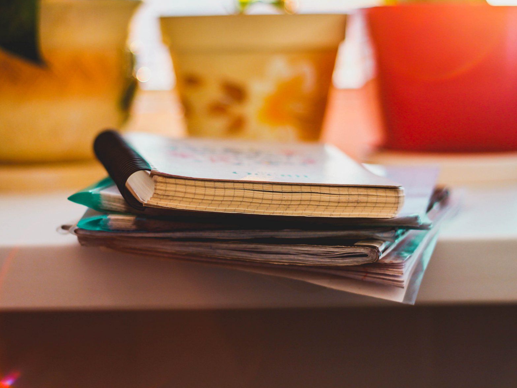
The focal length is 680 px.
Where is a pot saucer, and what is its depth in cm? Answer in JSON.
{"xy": [35, 176], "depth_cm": 49.3}
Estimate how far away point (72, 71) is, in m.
0.498
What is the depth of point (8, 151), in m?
0.502
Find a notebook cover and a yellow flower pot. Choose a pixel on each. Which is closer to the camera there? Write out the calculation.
Notebook cover: at (253, 161), depth ≈ 37.7 cm
Yellow flower pot: at (50, 91), depth ≈ 49.4 cm
Compare the depths: 37.7 < 49.4
Answer: notebook cover
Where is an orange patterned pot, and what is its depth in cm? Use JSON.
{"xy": [255, 72], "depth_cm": 53.5}
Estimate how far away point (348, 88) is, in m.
0.712
